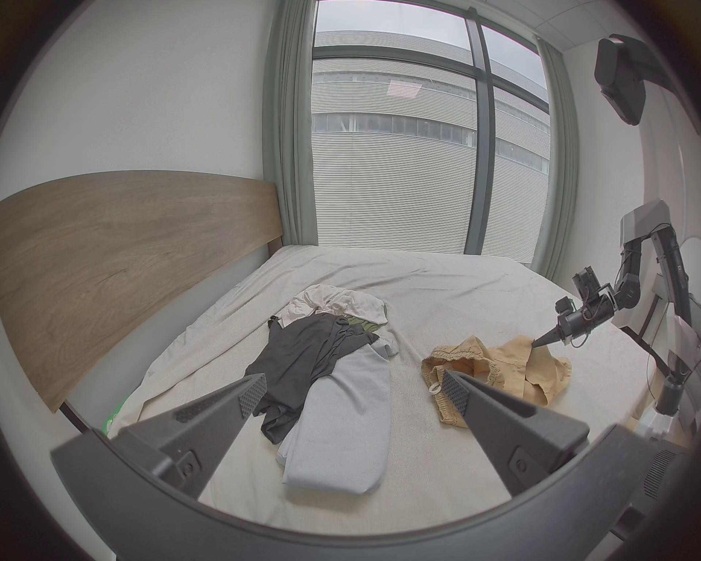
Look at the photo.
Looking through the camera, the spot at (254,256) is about 42 inches away.
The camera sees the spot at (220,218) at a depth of 27 inches.
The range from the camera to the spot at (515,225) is 53 inches.
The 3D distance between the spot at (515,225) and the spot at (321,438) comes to 80 inches.
